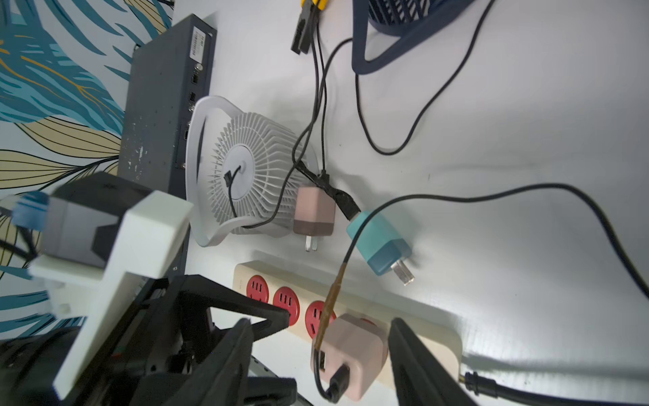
Need depth of point (257, 260) from the camera.
313 mm or so.
Where along the depth axis is the pink adapter cube seen at (351, 355), counting from the camera?
The pink adapter cube seen at (351, 355) sits about 149 mm away.
Please report the distance between the lens and point (562, 118).
Close to 154 mm.
